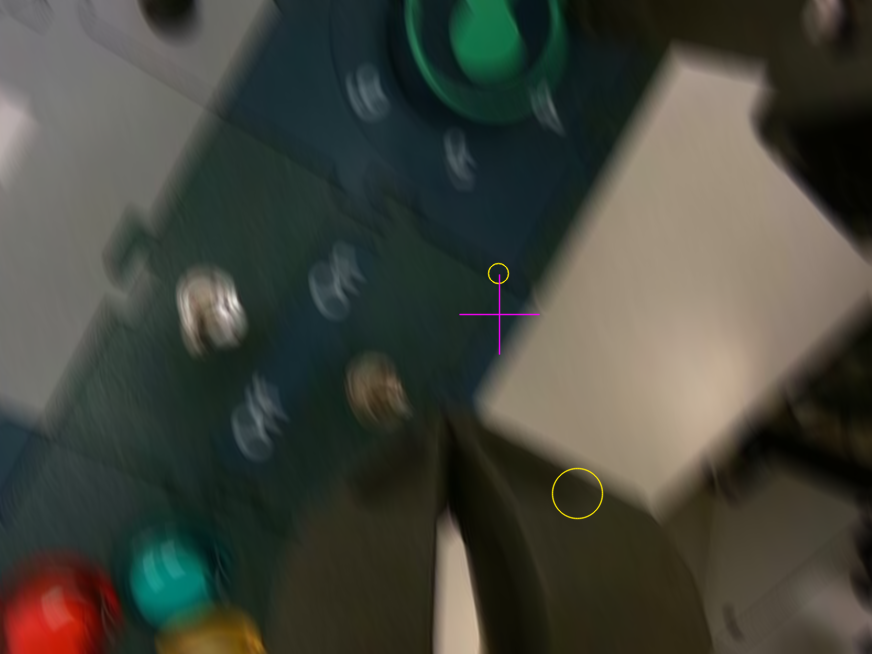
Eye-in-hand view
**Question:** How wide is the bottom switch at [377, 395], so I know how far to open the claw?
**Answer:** 1.7 cm.

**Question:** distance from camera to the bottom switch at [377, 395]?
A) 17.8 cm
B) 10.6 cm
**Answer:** A

